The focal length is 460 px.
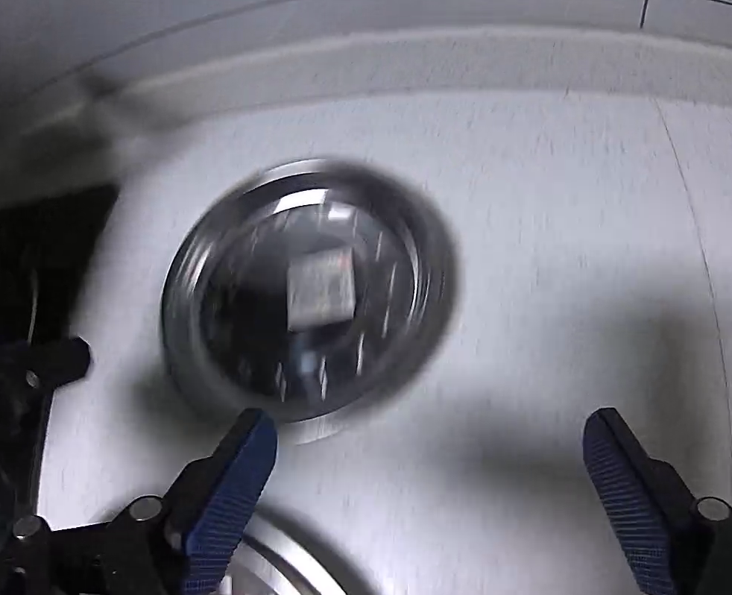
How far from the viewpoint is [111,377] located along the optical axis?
26.3 cm

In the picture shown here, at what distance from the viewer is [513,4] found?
264 millimetres

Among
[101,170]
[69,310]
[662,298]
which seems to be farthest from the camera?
[101,170]

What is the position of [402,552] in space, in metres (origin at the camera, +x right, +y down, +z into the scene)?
(0.014, 0.116, 0.185)

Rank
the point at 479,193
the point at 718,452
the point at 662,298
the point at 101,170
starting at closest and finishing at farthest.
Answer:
the point at 718,452
the point at 662,298
the point at 479,193
the point at 101,170

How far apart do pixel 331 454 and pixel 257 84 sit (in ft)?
0.974

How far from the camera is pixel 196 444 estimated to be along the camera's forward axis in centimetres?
23.1

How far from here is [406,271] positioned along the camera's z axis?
24.4 centimetres

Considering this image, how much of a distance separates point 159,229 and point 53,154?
24.1cm

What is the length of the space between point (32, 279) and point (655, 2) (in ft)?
1.752

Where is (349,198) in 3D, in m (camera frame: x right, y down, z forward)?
(-0.010, -0.060, 0.273)

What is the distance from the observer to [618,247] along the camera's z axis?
22.3 centimetres

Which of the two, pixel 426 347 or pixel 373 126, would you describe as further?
pixel 373 126

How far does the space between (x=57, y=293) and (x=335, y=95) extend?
0.876 ft

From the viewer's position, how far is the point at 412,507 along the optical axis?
19.4 centimetres

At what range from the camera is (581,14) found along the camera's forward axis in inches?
10.09

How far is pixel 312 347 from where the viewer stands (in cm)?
23.9

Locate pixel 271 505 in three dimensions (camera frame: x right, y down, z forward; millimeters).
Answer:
(-49, 102, 208)

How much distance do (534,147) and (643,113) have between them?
0.305 ft

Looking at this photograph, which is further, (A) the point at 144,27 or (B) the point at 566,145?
(A) the point at 144,27

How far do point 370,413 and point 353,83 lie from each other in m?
0.249

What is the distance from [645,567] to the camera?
0.216ft

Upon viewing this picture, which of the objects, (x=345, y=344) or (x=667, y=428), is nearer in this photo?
(x=667, y=428)
